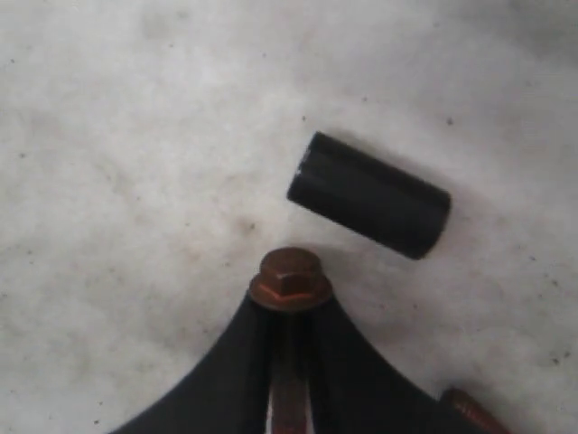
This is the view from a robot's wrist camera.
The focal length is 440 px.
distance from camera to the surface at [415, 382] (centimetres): 12.3
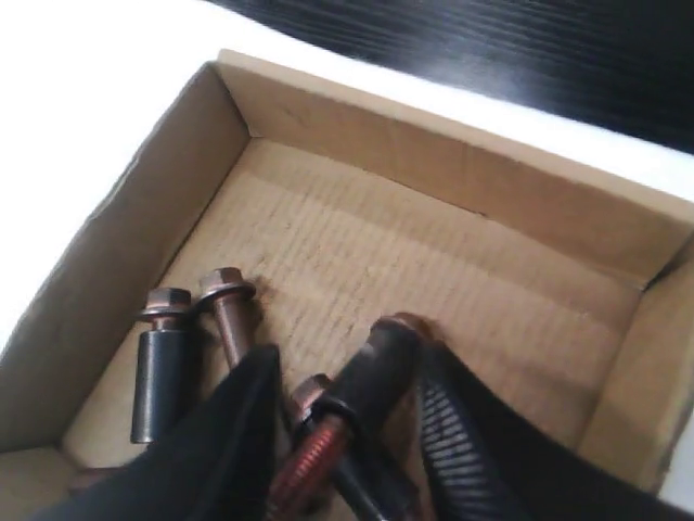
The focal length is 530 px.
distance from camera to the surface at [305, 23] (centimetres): 22.7
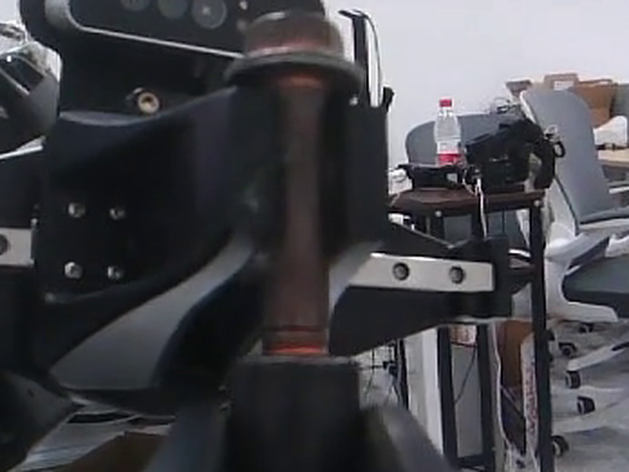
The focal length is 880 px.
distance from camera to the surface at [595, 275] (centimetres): 256.3
